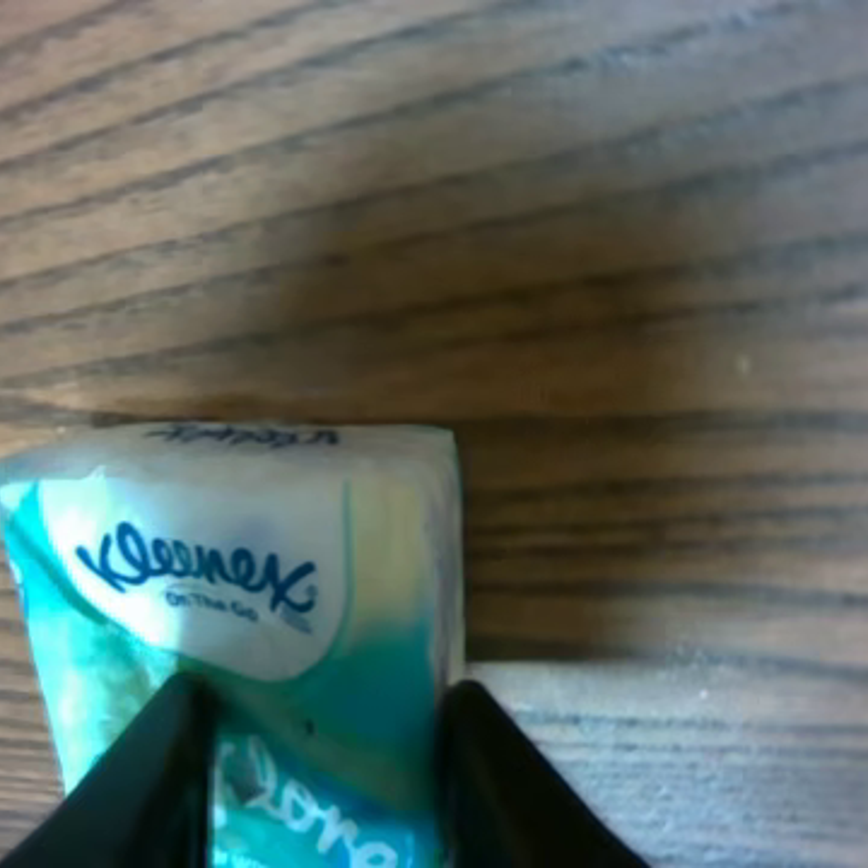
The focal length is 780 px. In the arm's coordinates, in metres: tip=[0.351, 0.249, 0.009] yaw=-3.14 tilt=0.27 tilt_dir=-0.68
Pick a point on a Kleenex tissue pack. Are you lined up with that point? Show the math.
Kleenex tissue pack: at (237, 550)
Where the gripper would land: (348, 717)
Offset right in the image ~ -0.010 m
Offset up in the image ~ 0.026 m
Image right, in the arm's axes = (cos(yaw), sin(yaw)) = (cos(-3.14), sin(-3.14)) = (-1.000, -0.002)
Image up, in the arm's axes = (-sin(yaw), cos(yaw)) = (0.002, -1.000)
Move = offset right * image right + offset up * image up = -0.010 * (-1.000, -0.002) + 0.026 * (0.002, -1.000) = (0.010, -0.026) m
Target = tip + move = (0.351, 0.249) + (0.010, -0.026) = (0.361, 0.223) m
Distance to move = sqrt(0.010**2 + (-0.026)**2) = 0.028 m
Lined up (within 0.02 m)? 0.028 >= 0.02, so no
